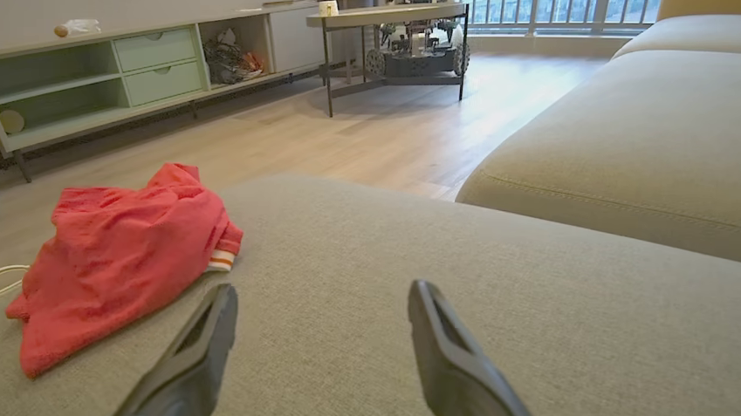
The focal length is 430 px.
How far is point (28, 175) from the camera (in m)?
1.768
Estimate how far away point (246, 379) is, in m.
0.260
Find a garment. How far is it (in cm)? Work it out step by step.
Pixel: (138, 242)
Endpoints: (8, 305), (214, 193)
Apparent span = sqrt((214 - 8)**2 + (305 - 193)**2) = 234 px
True span ~ 19.0 cm
Depth = focal length * true span / apparent span = 430 * 19.0 / 234 = 34.9 cm
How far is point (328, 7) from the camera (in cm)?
208.4
